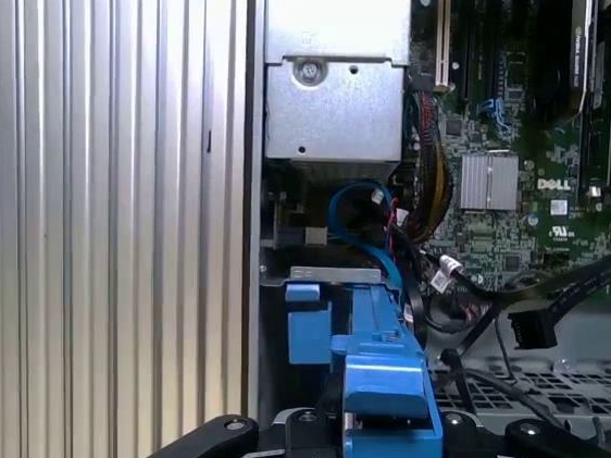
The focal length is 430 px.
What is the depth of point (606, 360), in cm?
35.9
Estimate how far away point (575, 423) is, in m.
0.268
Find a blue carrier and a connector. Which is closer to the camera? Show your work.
Blue carrier: pixel (385, 368), depth ≈ 11.3 cm
Connector: pixel (530, 326), depth ≈ 15.6 cm
Compare the depths: 11.3 < 15.6
Closer to the camera: blue carrier
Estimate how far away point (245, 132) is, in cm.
36.0
